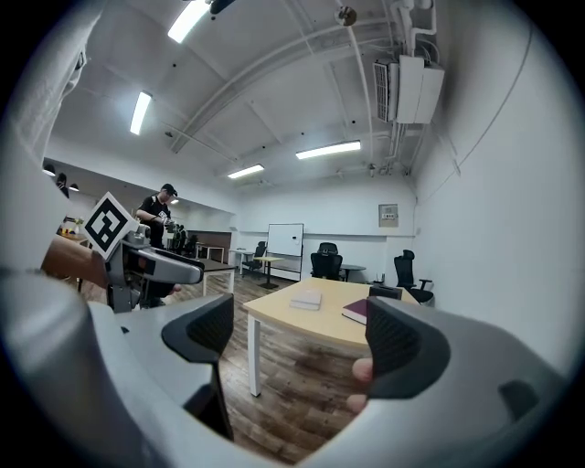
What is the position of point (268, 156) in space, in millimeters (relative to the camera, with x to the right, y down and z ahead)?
(-731, -1785, 3069)

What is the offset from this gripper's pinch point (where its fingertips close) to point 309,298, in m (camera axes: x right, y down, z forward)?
(0.072, 0.351, 0.655)

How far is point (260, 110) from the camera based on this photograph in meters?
1.960

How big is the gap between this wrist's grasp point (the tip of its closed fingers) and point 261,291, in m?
3.184

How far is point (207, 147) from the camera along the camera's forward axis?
96.27 inches

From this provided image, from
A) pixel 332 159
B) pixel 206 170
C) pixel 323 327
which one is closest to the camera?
pixel 323 327

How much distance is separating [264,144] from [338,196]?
2.278 meters

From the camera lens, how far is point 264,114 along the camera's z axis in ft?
6.781

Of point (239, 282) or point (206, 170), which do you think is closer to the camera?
point (239, 282)

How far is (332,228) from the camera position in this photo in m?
3.463

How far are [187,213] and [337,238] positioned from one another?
781.6 cm

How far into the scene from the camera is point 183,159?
3052 millimetres

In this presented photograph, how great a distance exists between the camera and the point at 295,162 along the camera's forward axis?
3.387 m

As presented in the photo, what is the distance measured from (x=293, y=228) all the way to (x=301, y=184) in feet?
4.615

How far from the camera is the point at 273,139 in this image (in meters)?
2.773

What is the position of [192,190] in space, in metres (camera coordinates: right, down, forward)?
(-3.156, -1.180, 3.420)

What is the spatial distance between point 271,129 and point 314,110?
937 mm

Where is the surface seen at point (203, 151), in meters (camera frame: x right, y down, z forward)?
(-2.596, -2.158, 3.013)

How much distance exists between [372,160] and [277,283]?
3.761 meters

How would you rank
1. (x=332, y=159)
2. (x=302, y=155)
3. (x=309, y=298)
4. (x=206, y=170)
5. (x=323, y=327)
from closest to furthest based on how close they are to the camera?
(x=323, y=327)
(x=309, y=298)
(x=302, y=155)
(x=332, y=159)
(x=206, y=170)

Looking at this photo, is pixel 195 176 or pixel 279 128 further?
pixel 195 176

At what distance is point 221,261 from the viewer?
5403mm

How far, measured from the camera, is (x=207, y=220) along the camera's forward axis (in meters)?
6.099

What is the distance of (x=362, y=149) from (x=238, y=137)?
111.09 inches

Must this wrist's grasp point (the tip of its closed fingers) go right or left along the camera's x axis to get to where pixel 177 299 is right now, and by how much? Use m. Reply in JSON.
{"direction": "left", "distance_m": 2.001}

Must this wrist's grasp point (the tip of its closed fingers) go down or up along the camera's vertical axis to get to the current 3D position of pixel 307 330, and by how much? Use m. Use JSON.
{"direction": "down", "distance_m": 0.356}

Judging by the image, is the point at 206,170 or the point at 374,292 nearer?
the point at 374,292
